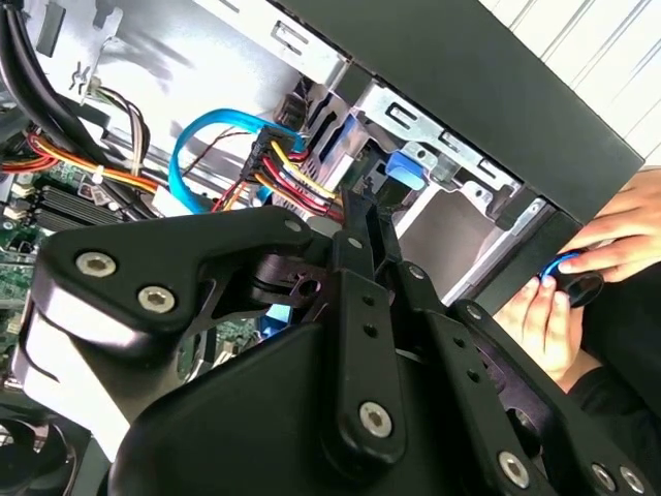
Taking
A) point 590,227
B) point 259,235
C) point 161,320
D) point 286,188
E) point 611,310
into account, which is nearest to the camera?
point 161,320

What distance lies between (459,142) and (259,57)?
182mm

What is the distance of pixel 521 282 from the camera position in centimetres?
19.5

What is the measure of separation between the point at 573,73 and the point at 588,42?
0.023 m

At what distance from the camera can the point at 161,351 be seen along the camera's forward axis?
70mm

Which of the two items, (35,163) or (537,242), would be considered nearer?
(537,242)

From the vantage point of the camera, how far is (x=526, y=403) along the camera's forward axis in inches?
3.88

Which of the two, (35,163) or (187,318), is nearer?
(187,318)

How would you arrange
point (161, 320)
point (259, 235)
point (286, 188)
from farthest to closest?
point (286, 188), point (259, 235), point (161, 320)

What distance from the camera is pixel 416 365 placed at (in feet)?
0.303

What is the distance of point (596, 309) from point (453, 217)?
0.382 meters

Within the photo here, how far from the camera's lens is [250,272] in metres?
0.108

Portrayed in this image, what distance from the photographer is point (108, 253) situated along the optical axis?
73 mm

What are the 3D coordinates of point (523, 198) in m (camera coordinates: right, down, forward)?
(0.084, -0.020, 0.176)

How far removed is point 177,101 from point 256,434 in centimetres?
28.0

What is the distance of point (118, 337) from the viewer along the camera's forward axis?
0.216 ft

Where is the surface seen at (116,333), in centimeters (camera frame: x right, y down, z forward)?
(-3.4, 1.4, 6.5)

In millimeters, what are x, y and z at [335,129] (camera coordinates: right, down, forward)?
(3, -60, 212)

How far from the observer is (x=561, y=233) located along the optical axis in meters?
0.183

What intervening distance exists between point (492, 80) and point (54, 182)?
0.957ft

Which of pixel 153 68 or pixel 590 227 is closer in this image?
pixel 153 68

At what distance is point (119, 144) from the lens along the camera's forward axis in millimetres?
294

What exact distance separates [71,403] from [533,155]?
0.551ft
